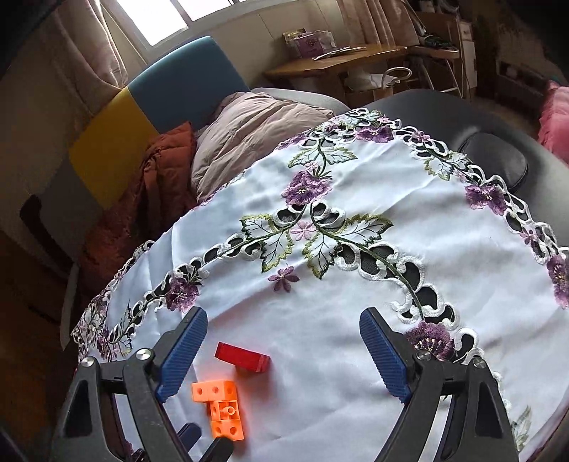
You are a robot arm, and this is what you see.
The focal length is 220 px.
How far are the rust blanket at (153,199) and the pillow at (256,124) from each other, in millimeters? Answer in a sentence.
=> My estimate is 314 millimeters.
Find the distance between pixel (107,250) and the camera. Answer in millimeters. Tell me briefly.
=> Looks like 527 millimeters.
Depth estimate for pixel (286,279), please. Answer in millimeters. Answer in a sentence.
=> Pixel (286,279) sits about 210 millimeters away.
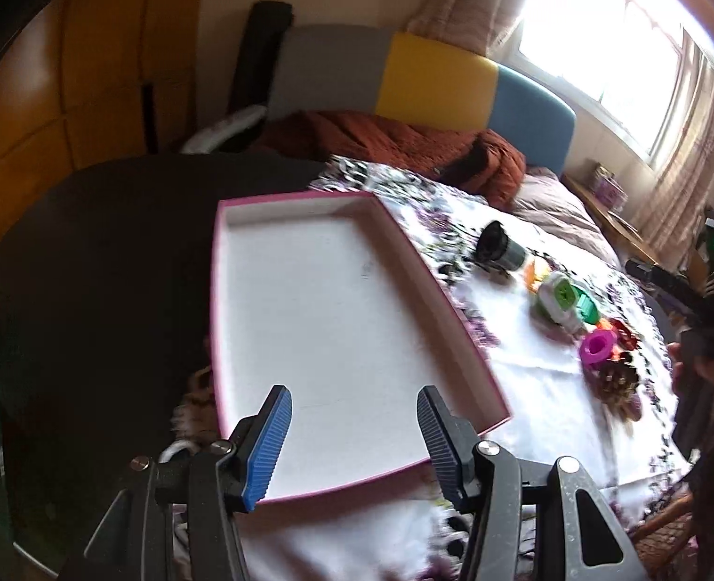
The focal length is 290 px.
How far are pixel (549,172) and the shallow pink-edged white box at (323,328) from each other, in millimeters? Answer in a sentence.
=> My estimate is 1057 millimeters.
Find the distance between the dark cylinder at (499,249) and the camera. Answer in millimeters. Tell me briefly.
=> Looks like 320 millimeters.
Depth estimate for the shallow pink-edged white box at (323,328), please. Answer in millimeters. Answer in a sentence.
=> The shallow pink-edged white box at (323,328) sits about 233 millimeters away.
